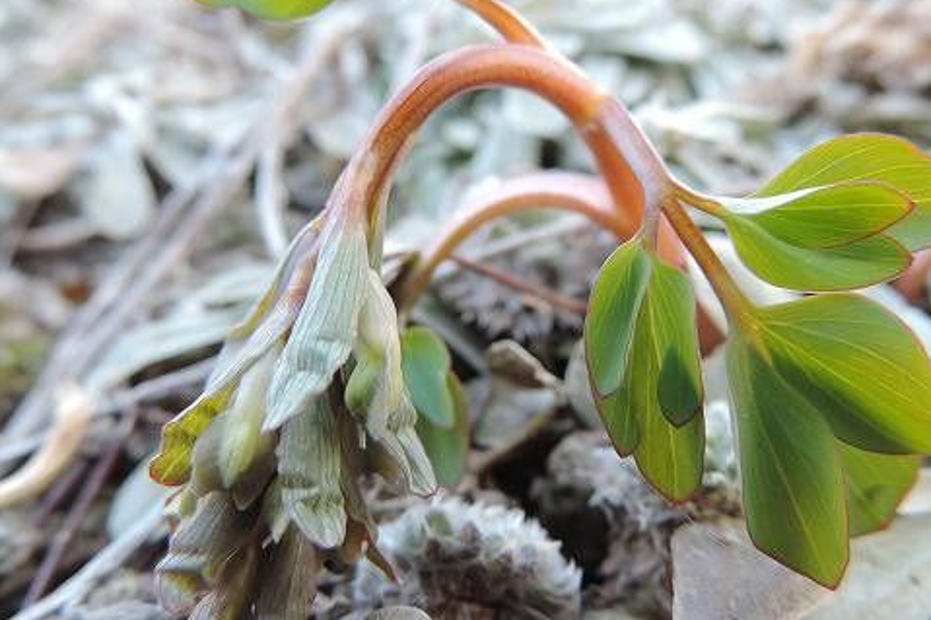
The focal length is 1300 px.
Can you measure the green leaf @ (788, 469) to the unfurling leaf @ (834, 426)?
Looks like 0.5 centimeters.
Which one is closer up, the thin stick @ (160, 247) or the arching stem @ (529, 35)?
The arching stem sits closer.
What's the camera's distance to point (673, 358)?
It's roughly 10.0 centimeters from the lens.
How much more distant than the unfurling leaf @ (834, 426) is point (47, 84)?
13.8 centimeters behind.
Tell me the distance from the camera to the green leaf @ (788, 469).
About 10.1 centimeters.
